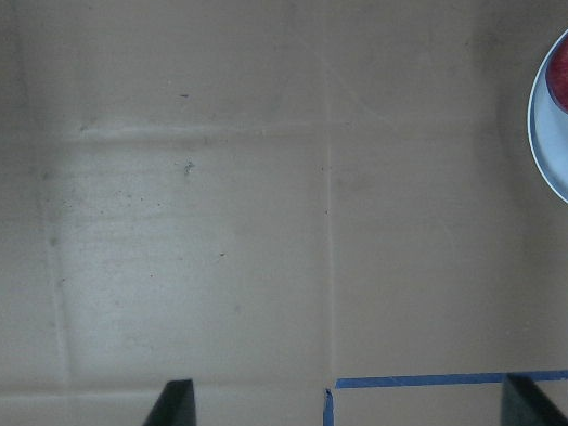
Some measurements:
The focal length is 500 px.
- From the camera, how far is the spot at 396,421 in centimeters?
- ~47.4 cm.
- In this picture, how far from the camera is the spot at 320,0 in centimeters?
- ~40.6 cm.
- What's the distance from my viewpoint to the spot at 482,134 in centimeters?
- ~42.0 cm.
